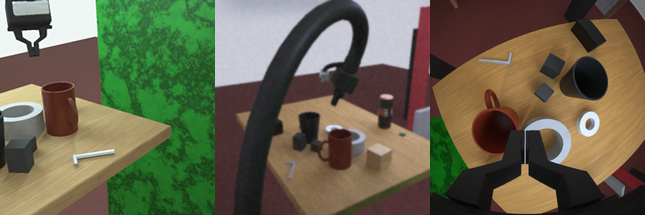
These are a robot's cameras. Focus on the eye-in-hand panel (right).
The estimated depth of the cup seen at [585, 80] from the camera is 0.243 m.
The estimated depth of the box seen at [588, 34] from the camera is 0.230 m.
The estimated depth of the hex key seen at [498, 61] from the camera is 0.239 m.
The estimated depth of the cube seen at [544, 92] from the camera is 0.235 m.
